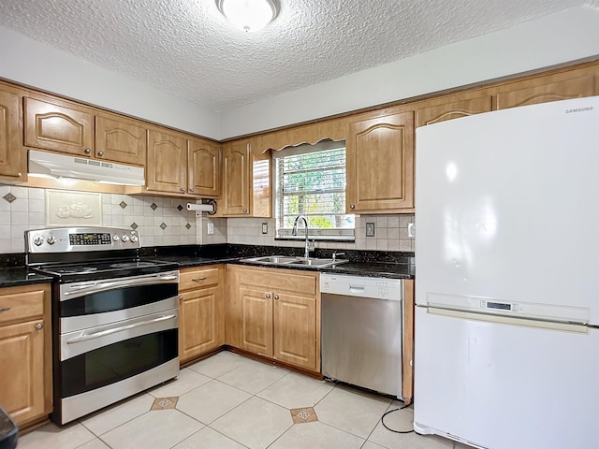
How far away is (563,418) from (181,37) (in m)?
2.82

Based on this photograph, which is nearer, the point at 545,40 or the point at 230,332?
the point at 545,40

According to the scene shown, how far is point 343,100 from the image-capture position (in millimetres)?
2514

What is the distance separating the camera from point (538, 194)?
143cm

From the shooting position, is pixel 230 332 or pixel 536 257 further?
pixel 230 332

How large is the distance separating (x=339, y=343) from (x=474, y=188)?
1375 millimetres

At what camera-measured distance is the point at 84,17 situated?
1.79m

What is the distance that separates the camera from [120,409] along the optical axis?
2.05 metres

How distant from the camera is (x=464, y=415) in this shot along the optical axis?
1609mm

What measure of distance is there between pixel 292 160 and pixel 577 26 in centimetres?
224

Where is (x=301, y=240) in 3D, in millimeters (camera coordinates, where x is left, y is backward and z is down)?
(-23, -3164, 163)

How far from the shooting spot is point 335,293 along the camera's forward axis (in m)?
2.29

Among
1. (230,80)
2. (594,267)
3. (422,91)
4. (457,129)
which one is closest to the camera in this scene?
(594,267)

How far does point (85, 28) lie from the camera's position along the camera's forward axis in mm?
1892

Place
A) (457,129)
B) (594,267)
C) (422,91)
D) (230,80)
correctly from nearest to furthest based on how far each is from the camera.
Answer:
(594,267) → (457,129) → (422,91) → (230,80)

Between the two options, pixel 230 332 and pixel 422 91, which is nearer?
pixel 422 91

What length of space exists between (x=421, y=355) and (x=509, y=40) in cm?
191

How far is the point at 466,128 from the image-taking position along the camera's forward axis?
5.24 feet

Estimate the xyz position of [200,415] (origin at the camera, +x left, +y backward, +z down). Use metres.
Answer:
(0.61, -1.98, 1.19)

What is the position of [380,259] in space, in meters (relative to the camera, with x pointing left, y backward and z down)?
(-0.67, -2.65, 0.29)

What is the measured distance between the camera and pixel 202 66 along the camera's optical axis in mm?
2355

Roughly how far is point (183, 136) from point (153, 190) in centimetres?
63

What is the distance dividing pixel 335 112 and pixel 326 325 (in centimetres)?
165
